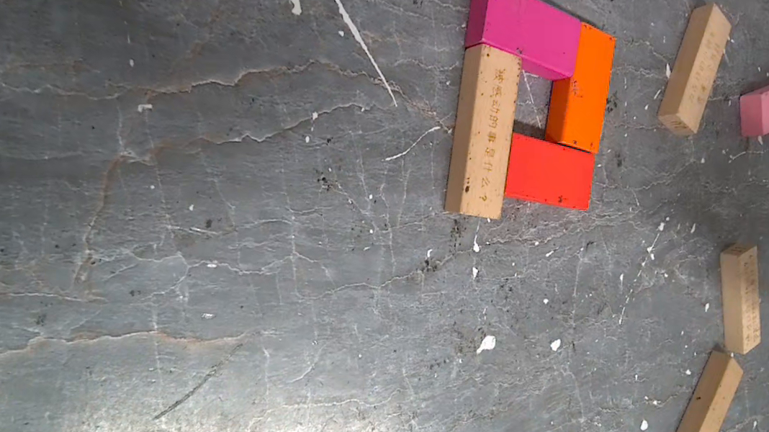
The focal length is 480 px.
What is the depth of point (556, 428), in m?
0.294
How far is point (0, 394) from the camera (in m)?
0.161
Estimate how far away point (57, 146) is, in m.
0.162
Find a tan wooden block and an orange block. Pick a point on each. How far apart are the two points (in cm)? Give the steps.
Tan wooden block: pixel (492, 68), depth ~ 22.8 cm
Orange block: pixel (579, 92), depth ~ 25.7 cm
Offset in the image plane ~ 5.1 cm
Depth offset = 25.7 - 22.8 = 2.9 cm
Straight-line distance = sqrt(offset in the image plane**2 + depth offset**2) = sqrt(5.1**2 + 2.9**2) = 5.9 cm
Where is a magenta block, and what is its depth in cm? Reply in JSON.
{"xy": [516, 23], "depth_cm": 23.2}
